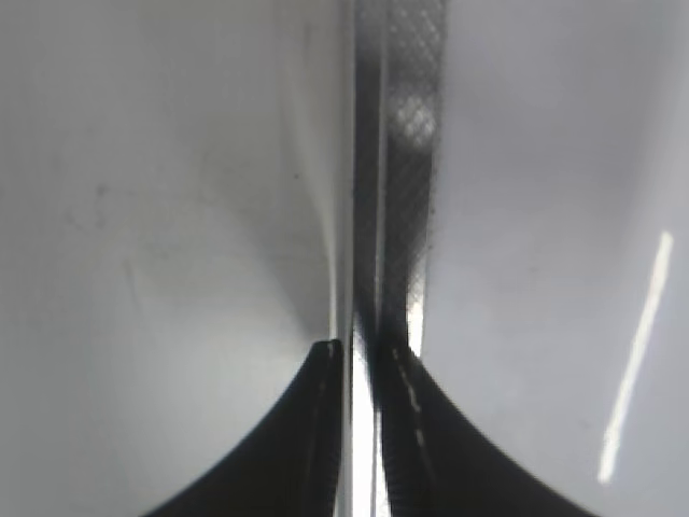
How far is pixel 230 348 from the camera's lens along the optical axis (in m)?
0.127

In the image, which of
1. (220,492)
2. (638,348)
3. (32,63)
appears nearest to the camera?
(220,492)

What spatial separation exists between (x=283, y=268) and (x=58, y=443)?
7.3 cm

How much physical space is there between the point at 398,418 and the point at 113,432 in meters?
0.080

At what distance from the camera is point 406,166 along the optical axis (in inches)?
4.26

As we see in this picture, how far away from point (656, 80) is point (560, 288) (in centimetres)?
4.7

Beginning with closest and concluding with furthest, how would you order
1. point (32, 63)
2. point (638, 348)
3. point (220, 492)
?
1. point (220, 492)
2. point (32, 63)
3. point (638, 348)

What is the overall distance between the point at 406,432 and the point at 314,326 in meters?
0.049

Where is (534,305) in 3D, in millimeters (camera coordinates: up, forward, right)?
(-15, 123, 44)

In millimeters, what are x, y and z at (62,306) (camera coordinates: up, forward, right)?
(-15, 121, -64)

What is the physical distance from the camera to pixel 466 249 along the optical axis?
0.383 ft

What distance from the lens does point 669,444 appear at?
14.3 cm

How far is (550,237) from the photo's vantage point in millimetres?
116

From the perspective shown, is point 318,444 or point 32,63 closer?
point 318,444

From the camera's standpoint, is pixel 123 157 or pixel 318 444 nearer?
pixel 318 444

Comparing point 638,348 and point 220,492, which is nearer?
point 220,492

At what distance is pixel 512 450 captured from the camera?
0.142 metres

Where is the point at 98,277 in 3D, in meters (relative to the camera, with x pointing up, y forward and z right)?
(-0.008, 0.119, -0.055)

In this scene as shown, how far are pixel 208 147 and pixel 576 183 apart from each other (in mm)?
76

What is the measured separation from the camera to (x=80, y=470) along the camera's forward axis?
13.5 centimetres

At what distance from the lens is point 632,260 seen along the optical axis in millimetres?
119

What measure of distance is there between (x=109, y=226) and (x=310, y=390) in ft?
0.186

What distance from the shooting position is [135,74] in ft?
0.330
